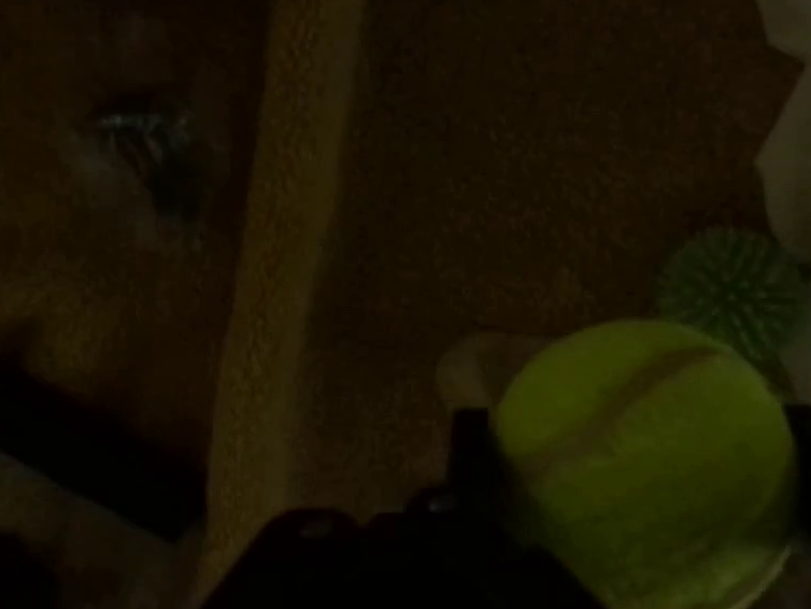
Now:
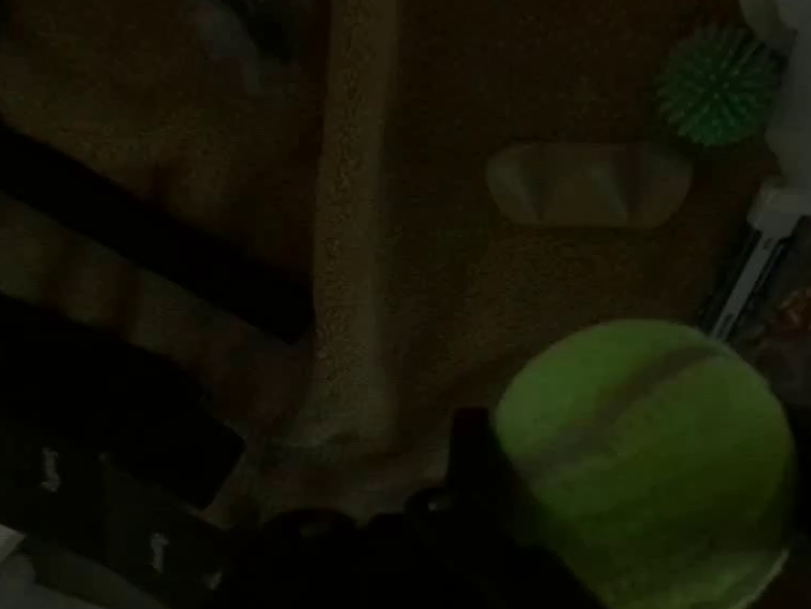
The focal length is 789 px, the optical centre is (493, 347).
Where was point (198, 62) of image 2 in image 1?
[75, 205]
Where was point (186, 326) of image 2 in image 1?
[42, 508]
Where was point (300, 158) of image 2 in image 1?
[201, 327]
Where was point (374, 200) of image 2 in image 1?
[293, 389]
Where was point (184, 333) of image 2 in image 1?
[39, 515]
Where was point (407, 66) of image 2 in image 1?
[344, 234]
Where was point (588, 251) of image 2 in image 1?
hidden
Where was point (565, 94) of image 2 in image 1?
[539, 282]
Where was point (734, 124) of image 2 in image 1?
[749, 346]
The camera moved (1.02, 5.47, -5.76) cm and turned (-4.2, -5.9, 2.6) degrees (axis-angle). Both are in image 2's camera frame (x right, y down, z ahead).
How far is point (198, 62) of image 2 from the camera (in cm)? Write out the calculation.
In image 1: (75, 205)
Lens distortion: small
With the camera's turn undone = (75, 205) rotated by (4.2, 5.9, -2.6) degrees = (162, 169)
Disparity in y = 169 - 62 = 107 px
Pixels from centre = 169 - 347 = -178 px
Depth = (focal length · move down - pixels from centre · move ahead) / disparity = (789 · 5.47 - (-178) · (-5.76)) / 107 = (4315.83 - 1025.28) / 107 = 3290.55 / 107 = 30.8 cm
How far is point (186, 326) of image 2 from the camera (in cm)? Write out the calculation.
In image 1: (42, 508)
Lens distortion: small
With the camera's turn undone = (42, 508) rotated by (4.2, 5.9, -2.6) degrees = (155, 459)
Disparity in y = 459 - 326 = 133 px
Pixels from centre = 459 - 347 = 112 px
Depth = (focal length · move down - pixels from centre · move ahead) / disparity = (789 · 5.47 - 112 · (-5.76)) / 133 = (4315.83 - (-645.12)) / 133 = 4960.95 / 133 = 37.3 cm
